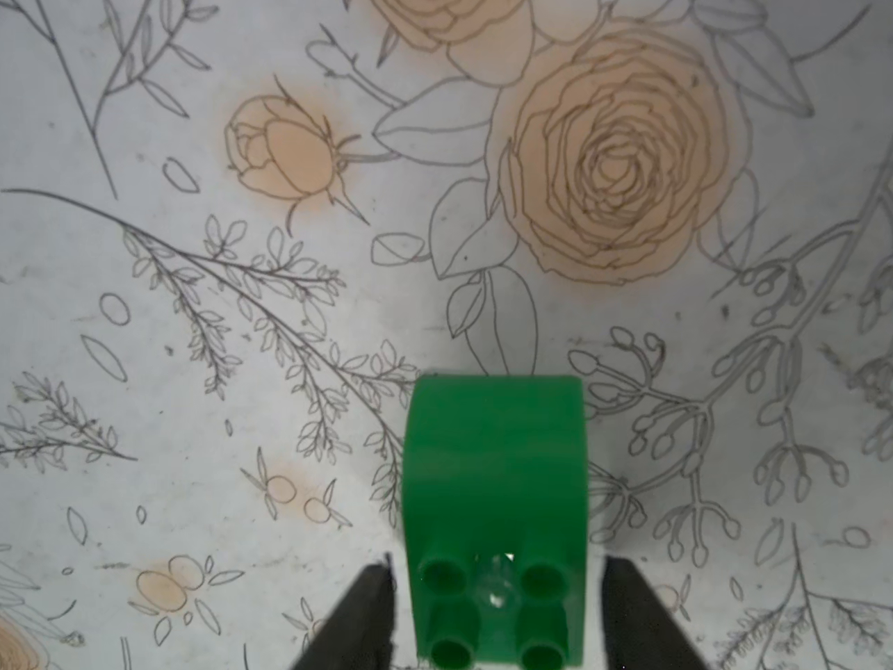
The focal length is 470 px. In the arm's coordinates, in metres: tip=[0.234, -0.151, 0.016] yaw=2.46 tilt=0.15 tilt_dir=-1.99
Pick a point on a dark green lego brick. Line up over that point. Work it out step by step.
Dark green lego brick: pixel (496, 473)
Spot straight below the gripper: (490, 581)
Offset right in the image ≈ 0.003 m
Offset up in the image ≈ 0.032 m
Image right, in the arm's axes = (cos(yaw), sin(yaw)) = (cos(2.46), sin(2.46)) = (-0.777, 0.630)
Image up, in the arm's axes = (-sin(yaw), cos(yaw)) = (-0.630, -0.777)
Move = offset right × image right + offset up × image up = 0.003 × (-0.777, 0.630) + 0.032 × (-0.630, -0.777) = (-0.022, -0.023) m
New position = tip + move = (0.234, -0.151) + (-0.022, -0.023) = (0.212, -0.174) m
Length of the move = √((-0.022)² + (-0.023)²) = 0.032 m
Lined up already (within 0.02 m)? 0.032 ≥ 0.02, so no
